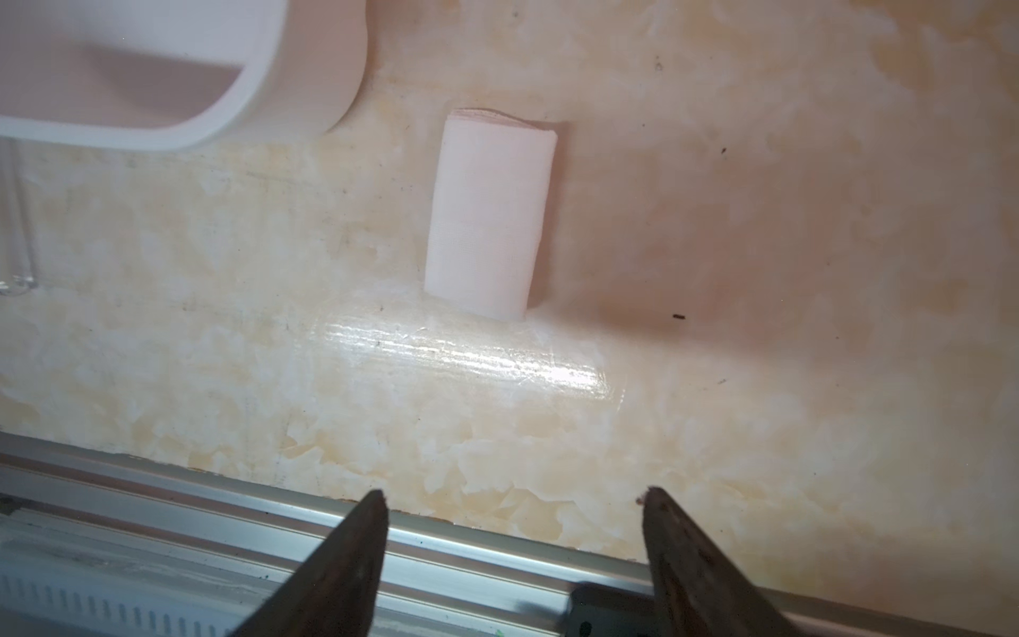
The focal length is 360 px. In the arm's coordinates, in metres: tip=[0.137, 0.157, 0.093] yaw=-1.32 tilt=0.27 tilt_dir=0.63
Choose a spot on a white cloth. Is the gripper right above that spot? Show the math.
White cloth: pixel (497, 153)
Where the gripper would land: (531, 379)
Error right in the picture ≈ -0.016 m
Error up in the picture ≈ 0.098 m
Picture right, in the arm's axes = (cos(yaw), sin(yaw)) = (cos(-1.32), sin(-1.32)) = (0.248, -0.969)
Picture up, in the arm's axes = (-sin(yaw), cos(yaw)) = (0.969, 0.248)
Move = error right × picture right + error up × picture up = -0.016 × (0.248, -0.969) + 0.098 × (0.969, 0.248) = (0.091, 0.040) m
New position = tip + move = (0.137, 0.157) + (0.091, 0.040) = (0.228, 0.197) m
Length of the move = √(0.091² + 0.040²) = 0.099 m
Lined up (within 0.02 m)? 0.099 ≥ 0.02, so no
